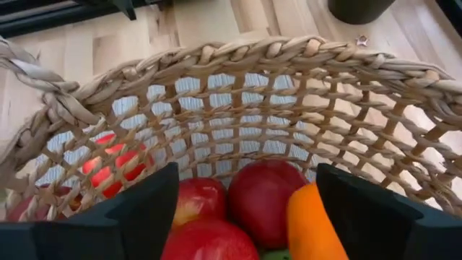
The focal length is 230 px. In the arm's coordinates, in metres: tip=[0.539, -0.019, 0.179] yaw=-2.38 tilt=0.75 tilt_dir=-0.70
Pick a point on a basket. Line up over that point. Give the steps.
Basket: pixel (255, 127)
Where the gripper would land: (253, 195)
Error right in the image ≈ 0.004 m
Error up in the image ≈ 0.064 m
Image right, in the arm's axes = (cos(yaw), sin(yaw)) = (cos(-2.38), sin(-2.38)) = (-0.724, -0.690)
Image up, in the arm's axes = (-sin(yaw), cos(yaw)) = (0.690, -0.724)
Move = error right × image right + error up × image up = 0.004 × (-0.724, -0.690) + 0.064 × (0.690, -0.724) = (0.041, -0.049) m
New position = tip + move = (0.539, -0.019) + (0.041, -0.049) = (0.580, -0.068) m
Length of the move = √(0.041² + (-0.049)²) = 0.064 m
Already lined up (within 0.02 m)? 0.064 ≥ 0.02, so no
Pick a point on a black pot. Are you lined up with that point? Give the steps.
Black pot: pixel (356, 11)
Where the gripper would land: (253, 195)
Error right in the image ≈ 0.151 m
Error up in the image ≈ 0.248 m
Image right, in the arm's axes = (cos(yaw), sin(yaw)) = (cos(-2.38), sin(-2.38)) = (-0.724, -0.690)
Image up, in the arm's axes = (-sin(yaw), cos(yaw)) = (0.690, -0.724)
Move = error right × image right + error up × image up = 0.151 × (-0.724, -0.690) + 0.248 × (0.690, -0.724) = (0.062, -0.284) m
New position = tip + move = (0.539, -0.019) + (0.062, -0.284) = (0.601, -0.303) m
Length of the move = √(0.062² + (-0.284)²) = 0.291 m
Lined up (within 0.02 m)? 0.291 ≥ 0.02, so no
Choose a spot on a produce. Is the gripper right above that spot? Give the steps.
Produce: pixel (265, 183)
Where the gripper would land: (253, 195)
Error right in the image ≈ 0.010 m
Error up in the image ≈ 0.009 m
Image right, in the arm's axes = (cos(yaw), sin(yaw)) = (cos(-2.38), sin(-2.38)) = (-0.724, -0.690)
Image up, in the arm's axes = (-sin(yaw), cos(yaw)) = (0.690, -0.724)
Move = error right × image right + error up × image up = 0.010 × (-0.724, -0.690) + 0.009 × (0.690, -0.724) = (-0.001, -0.013) m
New position = tip + move = (0.539, -0.019) + (-0.001, -0.013) = (0.538, -0.032) m
Length of the move = √((-0.001)² + (-0.013)²) = 0.013 m
Lined up (within 0.02 m)? 0.013 < 0.02, so yes
